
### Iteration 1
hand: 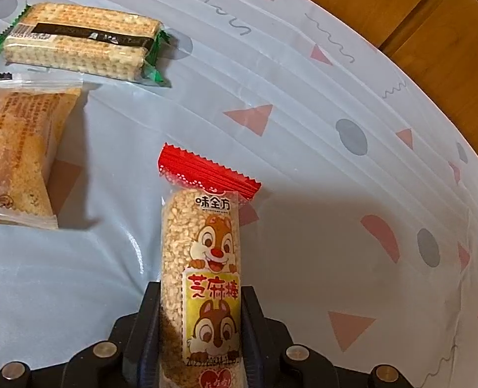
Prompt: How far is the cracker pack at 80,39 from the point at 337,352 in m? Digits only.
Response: 0.219


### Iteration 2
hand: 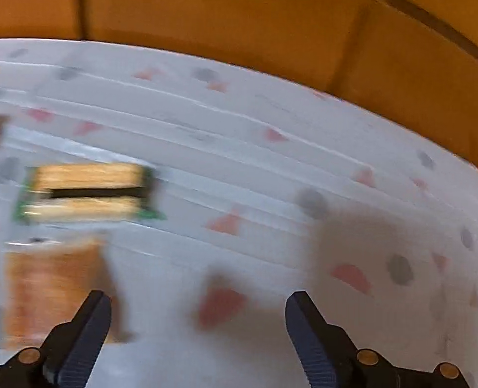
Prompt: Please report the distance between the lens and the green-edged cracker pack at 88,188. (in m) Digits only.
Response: 0.209

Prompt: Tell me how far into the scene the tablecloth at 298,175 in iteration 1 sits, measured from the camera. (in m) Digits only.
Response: 0.173

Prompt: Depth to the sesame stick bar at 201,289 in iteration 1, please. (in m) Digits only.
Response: 0.098

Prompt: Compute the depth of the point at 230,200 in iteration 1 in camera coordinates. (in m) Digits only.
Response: 0.119

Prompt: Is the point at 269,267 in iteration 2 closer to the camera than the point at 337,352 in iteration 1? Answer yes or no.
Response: No.

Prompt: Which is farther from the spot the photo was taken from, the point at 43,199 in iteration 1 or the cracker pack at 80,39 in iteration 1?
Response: cracker pack at 80,39 in iteration 1

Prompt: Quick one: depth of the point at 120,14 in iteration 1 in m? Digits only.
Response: 0.155

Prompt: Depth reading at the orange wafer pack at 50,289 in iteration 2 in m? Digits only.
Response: 0.154

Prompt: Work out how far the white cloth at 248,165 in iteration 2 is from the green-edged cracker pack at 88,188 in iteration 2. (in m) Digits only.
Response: 0.141

